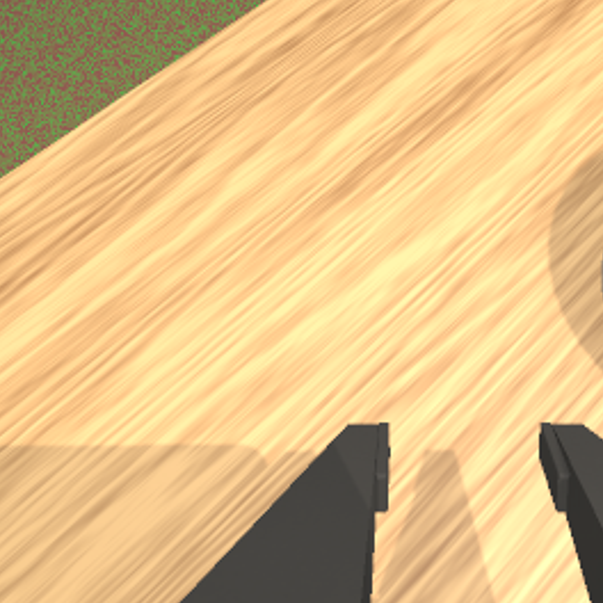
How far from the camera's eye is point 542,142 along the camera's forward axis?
21.4 centimetres

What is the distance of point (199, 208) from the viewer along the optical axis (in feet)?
0.763

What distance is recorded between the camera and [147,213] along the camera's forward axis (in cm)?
23.7

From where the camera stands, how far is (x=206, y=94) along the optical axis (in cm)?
25.5

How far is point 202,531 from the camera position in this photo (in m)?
0.189

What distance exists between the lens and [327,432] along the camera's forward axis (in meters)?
0.191

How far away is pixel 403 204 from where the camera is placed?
0.216 metres
